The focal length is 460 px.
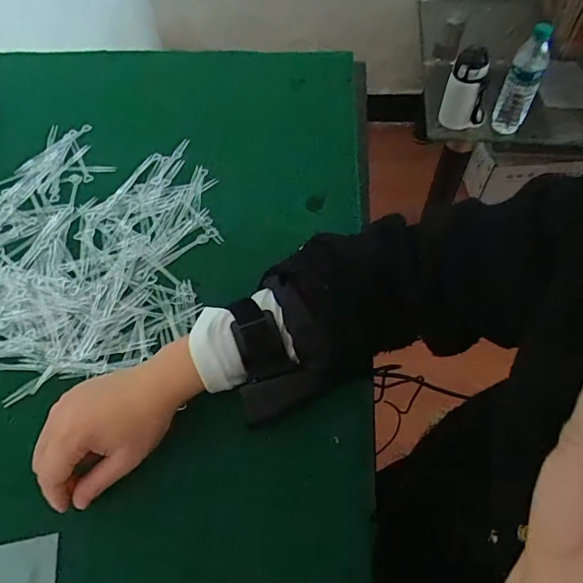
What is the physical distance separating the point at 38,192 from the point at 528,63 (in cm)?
89.6

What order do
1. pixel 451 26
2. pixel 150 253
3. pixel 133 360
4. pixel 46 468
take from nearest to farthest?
pixel 46 468
pixel 133 360
pixel 150 253
pixel 451 26

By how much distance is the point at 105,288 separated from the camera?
1.476 feet

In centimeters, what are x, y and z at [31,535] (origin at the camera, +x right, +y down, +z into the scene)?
(-19.6, 18.4, 34.5)

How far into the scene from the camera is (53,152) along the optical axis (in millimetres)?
563

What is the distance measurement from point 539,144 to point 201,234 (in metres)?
0.89

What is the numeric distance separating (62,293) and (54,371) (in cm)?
8.0

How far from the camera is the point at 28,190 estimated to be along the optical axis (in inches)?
20.76

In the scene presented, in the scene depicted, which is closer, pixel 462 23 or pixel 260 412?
pixel 260 412

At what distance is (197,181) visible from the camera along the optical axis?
523mm

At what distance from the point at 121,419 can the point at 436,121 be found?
0.93m

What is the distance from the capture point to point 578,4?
1.04 meters

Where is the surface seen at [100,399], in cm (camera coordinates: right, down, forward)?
(-13.8, 7.8, 32.9)

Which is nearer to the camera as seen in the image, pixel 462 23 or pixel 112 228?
pixel 112 228

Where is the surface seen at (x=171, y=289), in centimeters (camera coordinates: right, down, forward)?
(-11.9, -0.2, 45.2)

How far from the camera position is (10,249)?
0.49m

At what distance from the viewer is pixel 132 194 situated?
51.6 cm

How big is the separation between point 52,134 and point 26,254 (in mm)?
190

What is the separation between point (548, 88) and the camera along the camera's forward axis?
1034mm

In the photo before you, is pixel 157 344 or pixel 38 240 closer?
pixel 157 344

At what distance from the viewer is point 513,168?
4.253ft

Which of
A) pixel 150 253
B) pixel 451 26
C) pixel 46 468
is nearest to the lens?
pixel 46 468

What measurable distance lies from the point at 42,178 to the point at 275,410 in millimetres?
402
